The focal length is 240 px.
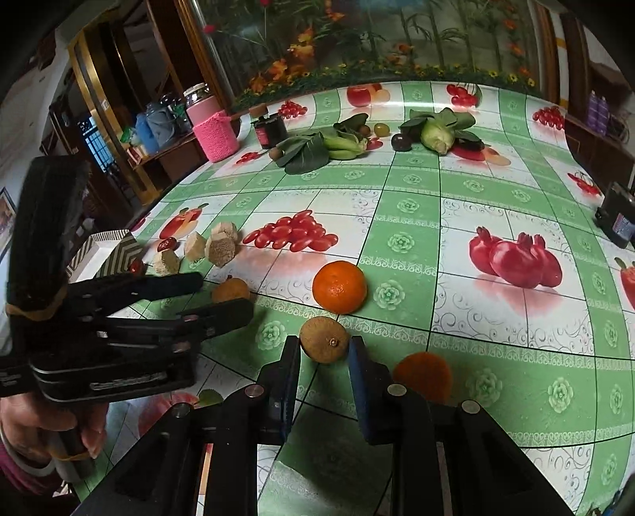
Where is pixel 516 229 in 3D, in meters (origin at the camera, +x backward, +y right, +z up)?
(-0.160, 0.174, 0.047)

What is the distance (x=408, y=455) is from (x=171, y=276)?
0.192 meters

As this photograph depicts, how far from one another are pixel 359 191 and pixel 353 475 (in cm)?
24.0

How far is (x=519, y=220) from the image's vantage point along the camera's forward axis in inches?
6.50

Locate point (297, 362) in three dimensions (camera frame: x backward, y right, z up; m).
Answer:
(-0.106, -0.010, -0.036)

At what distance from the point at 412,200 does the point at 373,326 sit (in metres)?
0.135

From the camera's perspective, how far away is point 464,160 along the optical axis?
0.804 ft

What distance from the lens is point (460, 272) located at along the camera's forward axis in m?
0.151

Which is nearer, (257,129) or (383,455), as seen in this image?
(383,455)

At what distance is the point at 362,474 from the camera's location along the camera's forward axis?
0.091m

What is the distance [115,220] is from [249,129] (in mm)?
3519

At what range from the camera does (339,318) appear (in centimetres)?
15.4

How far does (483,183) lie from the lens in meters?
0.207

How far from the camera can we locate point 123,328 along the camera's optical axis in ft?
0.278

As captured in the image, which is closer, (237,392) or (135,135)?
(237,392)

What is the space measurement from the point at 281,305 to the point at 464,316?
0.406ft

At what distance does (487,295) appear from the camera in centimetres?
13.5

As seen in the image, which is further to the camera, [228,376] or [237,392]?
[228,376]

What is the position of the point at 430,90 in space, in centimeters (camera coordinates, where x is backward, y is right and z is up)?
(-32.3, 21.1, 36.6)

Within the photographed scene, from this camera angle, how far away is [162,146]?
1209 mm

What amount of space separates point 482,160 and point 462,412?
31.4cm

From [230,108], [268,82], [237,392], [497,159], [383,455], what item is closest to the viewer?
[237,392]

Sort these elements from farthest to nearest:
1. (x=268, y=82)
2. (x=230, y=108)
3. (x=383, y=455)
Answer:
(x=230, y=108)
(x=268, y=82)
(x=383, y=455)
